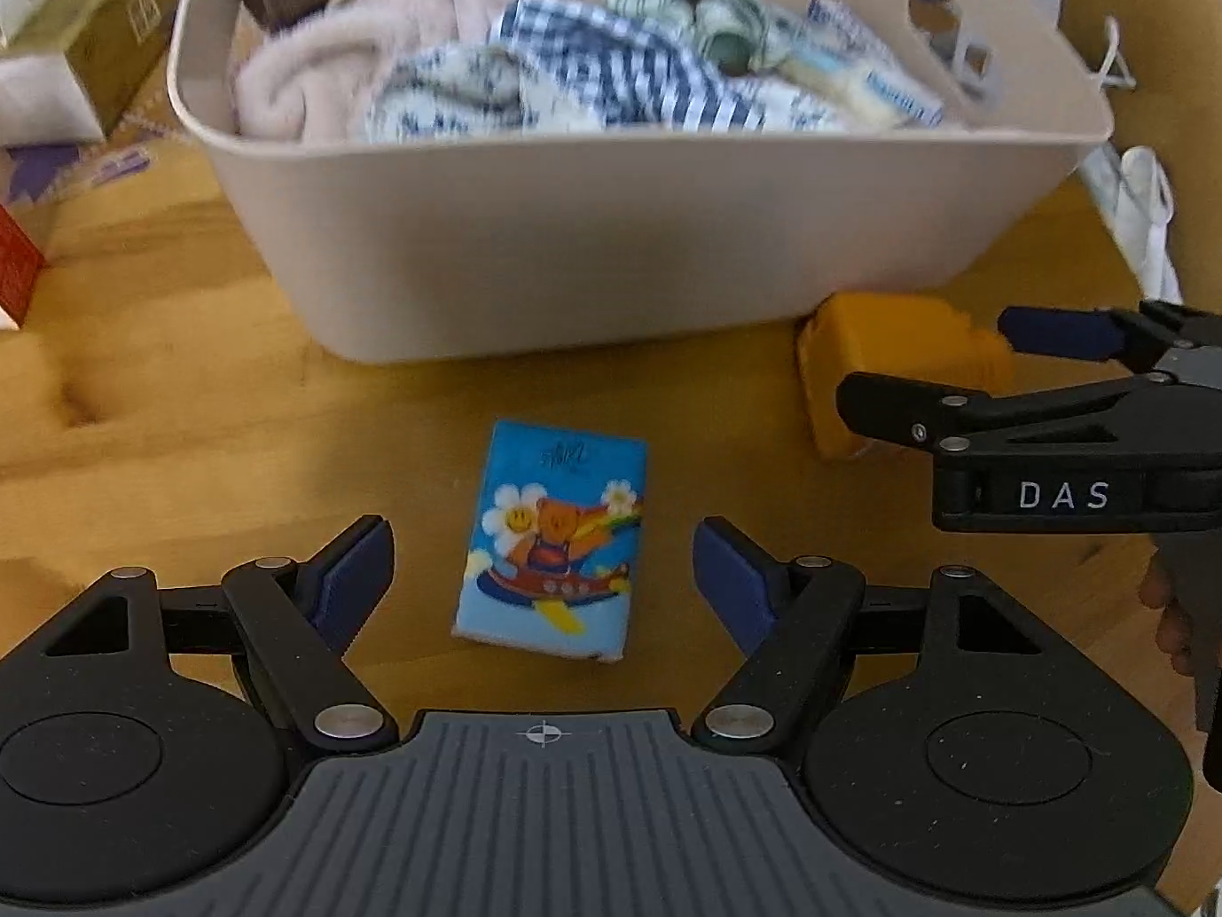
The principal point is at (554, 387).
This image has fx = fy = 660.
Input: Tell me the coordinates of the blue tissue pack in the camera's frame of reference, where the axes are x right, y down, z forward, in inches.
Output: 0.1, 2.3, 7.2
